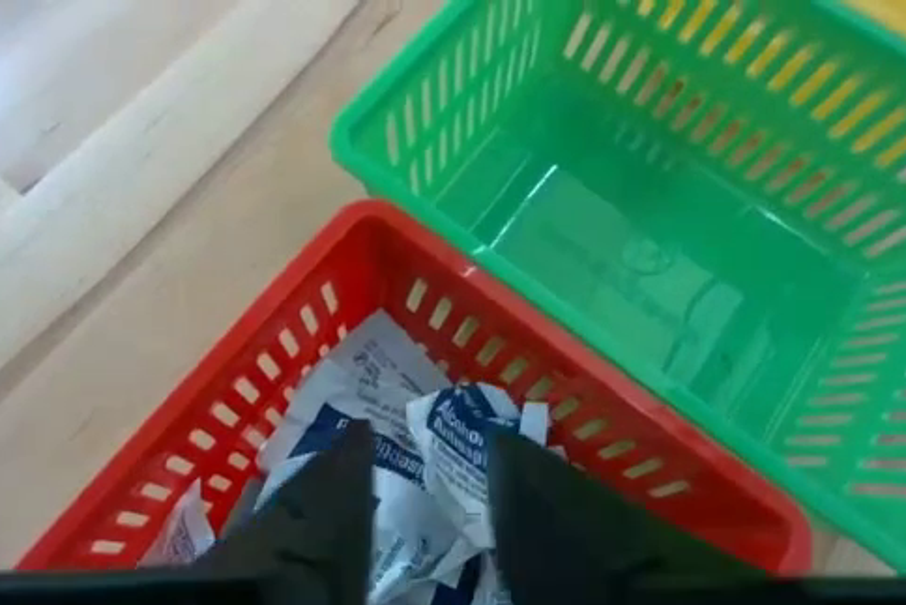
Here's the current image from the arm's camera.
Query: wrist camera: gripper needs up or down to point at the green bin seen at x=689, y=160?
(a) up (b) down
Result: a
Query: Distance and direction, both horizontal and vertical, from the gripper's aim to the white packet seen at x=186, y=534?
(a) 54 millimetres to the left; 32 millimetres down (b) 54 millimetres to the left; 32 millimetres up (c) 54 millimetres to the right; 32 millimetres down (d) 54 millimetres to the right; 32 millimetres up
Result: a
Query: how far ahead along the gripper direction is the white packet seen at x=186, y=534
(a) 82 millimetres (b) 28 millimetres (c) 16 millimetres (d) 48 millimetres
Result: c
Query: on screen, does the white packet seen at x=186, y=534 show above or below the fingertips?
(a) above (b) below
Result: b
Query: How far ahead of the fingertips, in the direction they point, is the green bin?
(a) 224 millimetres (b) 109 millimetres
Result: b
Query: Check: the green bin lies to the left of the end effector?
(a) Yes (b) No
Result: b
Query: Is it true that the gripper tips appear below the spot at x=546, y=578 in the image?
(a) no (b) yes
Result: a
